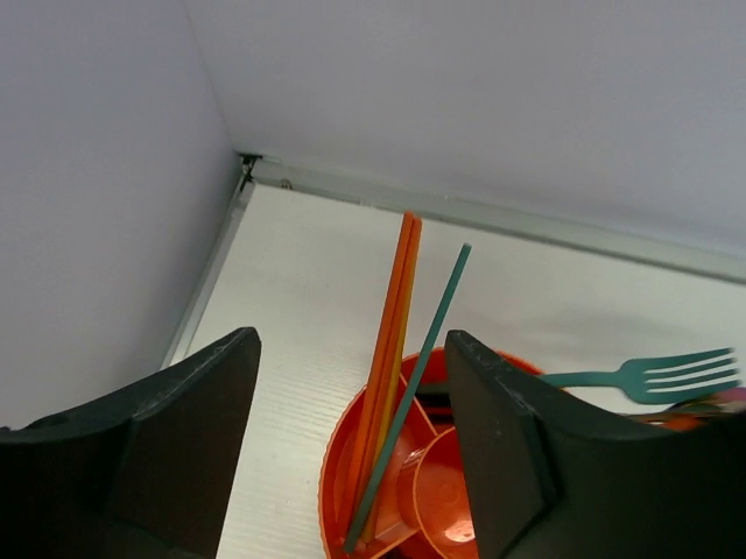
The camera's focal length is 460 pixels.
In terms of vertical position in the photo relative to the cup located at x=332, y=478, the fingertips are further up.
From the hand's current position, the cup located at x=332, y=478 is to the left.
